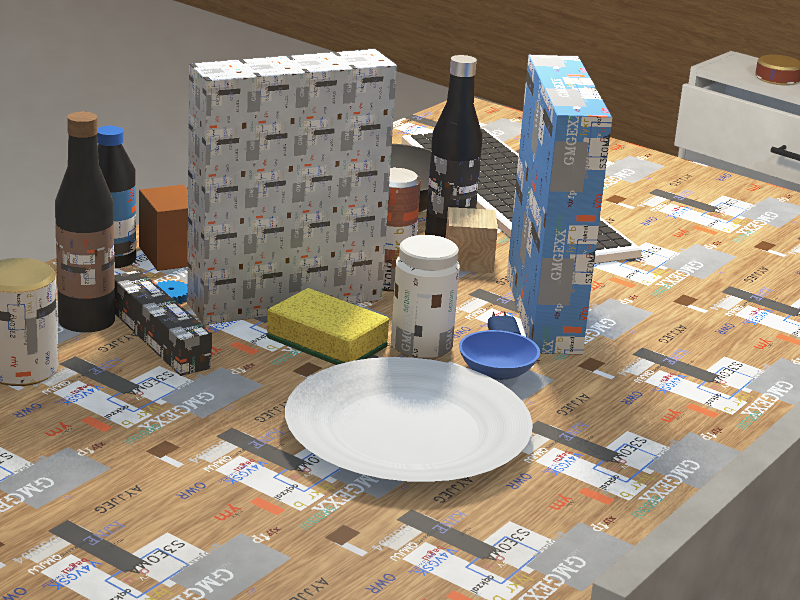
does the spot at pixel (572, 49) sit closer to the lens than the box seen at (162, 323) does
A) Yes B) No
B
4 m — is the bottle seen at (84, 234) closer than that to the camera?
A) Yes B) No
A
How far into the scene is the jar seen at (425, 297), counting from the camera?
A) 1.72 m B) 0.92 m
A
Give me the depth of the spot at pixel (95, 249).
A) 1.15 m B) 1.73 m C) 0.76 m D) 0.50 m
B
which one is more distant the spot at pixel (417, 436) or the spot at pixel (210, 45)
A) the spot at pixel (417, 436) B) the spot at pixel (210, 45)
B
